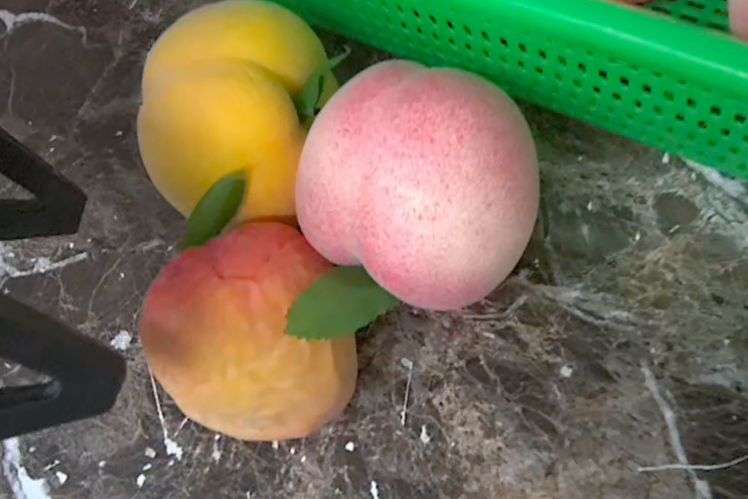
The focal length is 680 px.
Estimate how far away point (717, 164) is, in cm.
24.5
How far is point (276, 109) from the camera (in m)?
0.240
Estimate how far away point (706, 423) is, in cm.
23.1
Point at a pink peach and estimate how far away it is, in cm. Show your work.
Position in the image: (420, 155)
Endpoints: (317, 119), (528, 239)
Apparent span = √((528 - 317)² + (239 - 119)²) = 243 px
True span ≈ 7.7 cm
Depth = focal length · true span / apparent span = 680 · 7.7 / 243 = 21.5 cm
